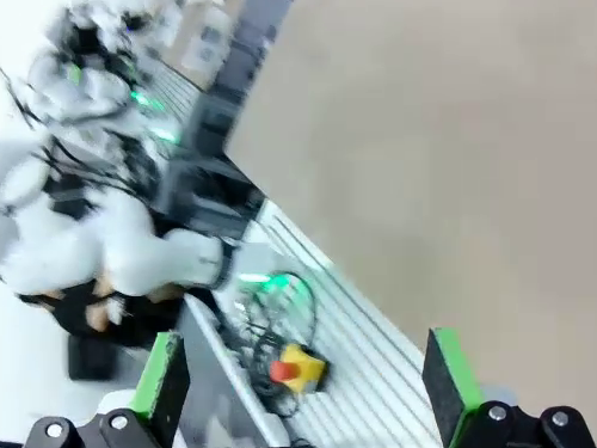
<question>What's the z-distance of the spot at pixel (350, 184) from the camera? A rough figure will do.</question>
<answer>67 centimetres</answer>
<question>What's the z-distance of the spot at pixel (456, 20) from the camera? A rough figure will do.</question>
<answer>55 centimetres</answer>
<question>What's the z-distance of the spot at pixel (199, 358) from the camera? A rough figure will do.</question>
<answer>114 centimetres</answer>
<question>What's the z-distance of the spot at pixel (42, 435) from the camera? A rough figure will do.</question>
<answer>8 centimetres</answer>
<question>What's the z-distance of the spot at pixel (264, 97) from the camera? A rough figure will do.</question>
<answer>97 centimetres</answer>
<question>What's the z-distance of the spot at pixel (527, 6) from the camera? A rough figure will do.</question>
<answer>46 centimetres</answer>
